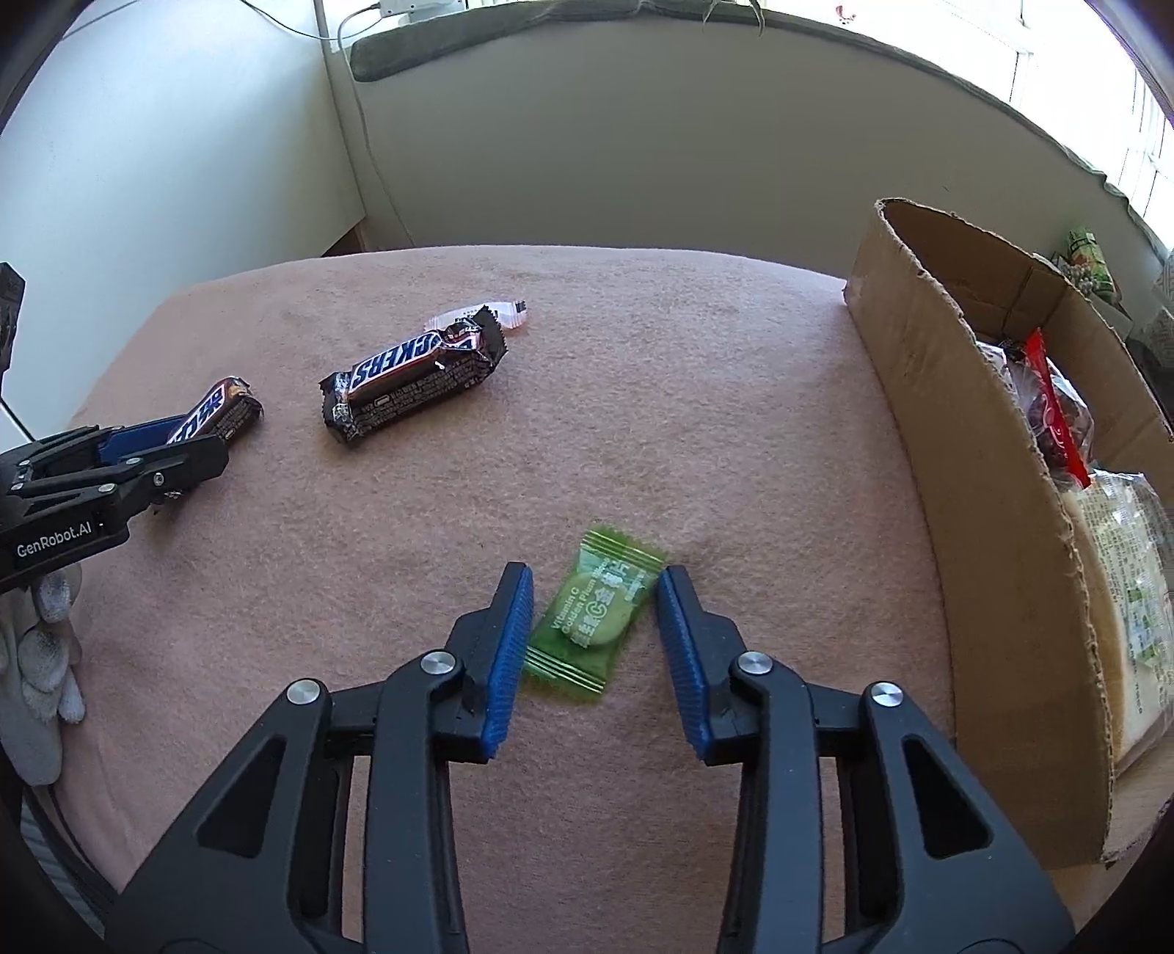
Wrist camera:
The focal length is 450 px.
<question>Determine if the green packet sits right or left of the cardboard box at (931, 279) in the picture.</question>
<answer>Left.</answer>
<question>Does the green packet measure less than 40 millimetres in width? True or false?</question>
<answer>True.</answer>
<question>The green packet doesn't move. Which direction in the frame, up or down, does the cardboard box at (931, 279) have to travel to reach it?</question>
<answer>Down.</answer>
